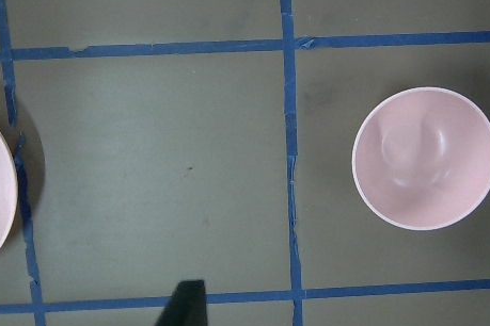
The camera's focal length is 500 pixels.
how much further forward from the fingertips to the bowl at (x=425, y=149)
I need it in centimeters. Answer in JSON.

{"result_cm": 29.2}

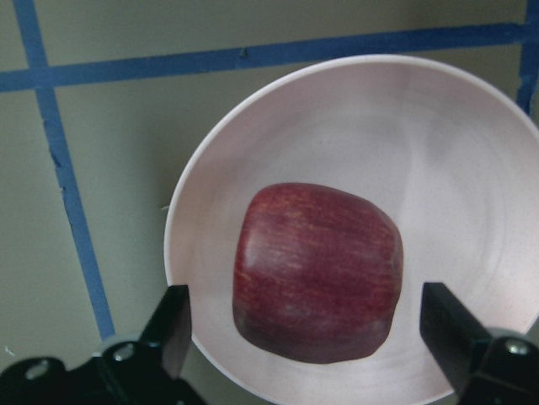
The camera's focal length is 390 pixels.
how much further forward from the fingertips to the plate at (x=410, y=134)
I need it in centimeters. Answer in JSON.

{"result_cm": 5.0}

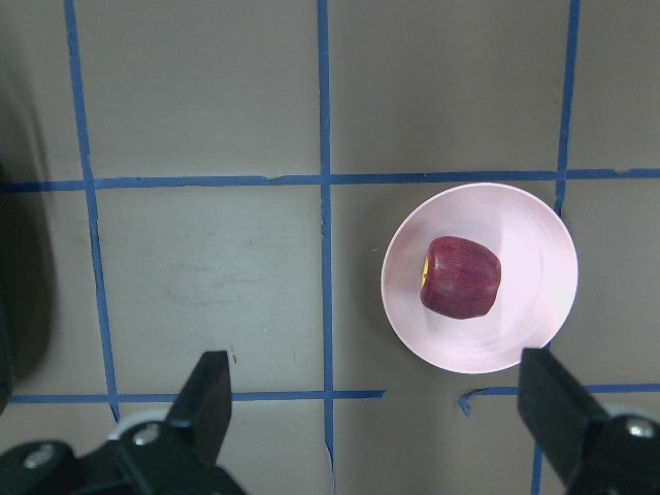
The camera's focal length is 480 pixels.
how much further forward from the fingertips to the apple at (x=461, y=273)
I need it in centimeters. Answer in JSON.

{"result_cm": 27.2}

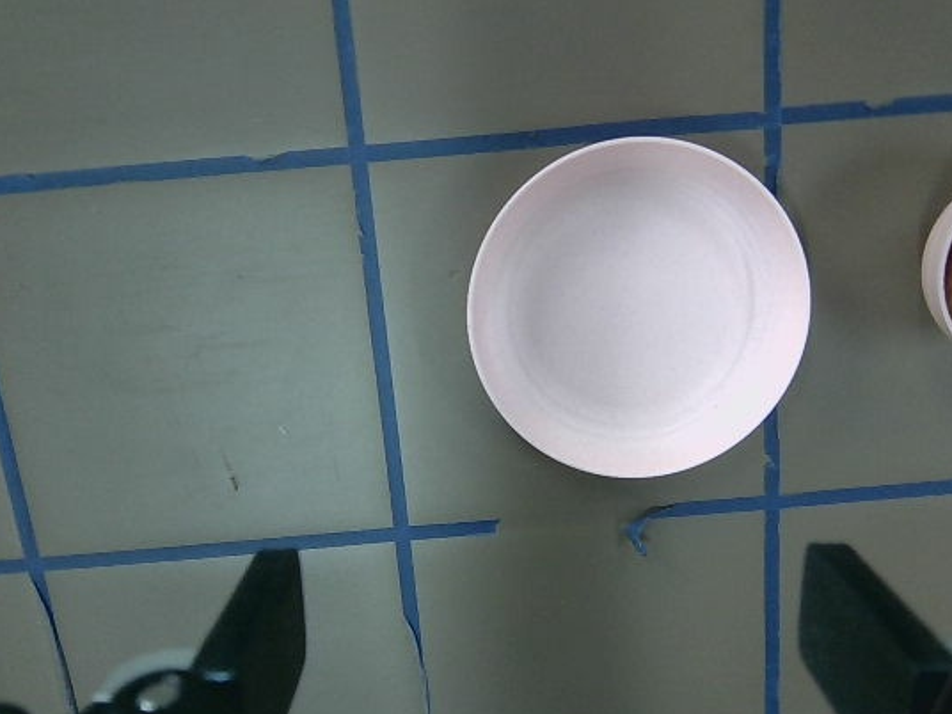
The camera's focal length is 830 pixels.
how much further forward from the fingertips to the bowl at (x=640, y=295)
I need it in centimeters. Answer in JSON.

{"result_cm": 35.1}

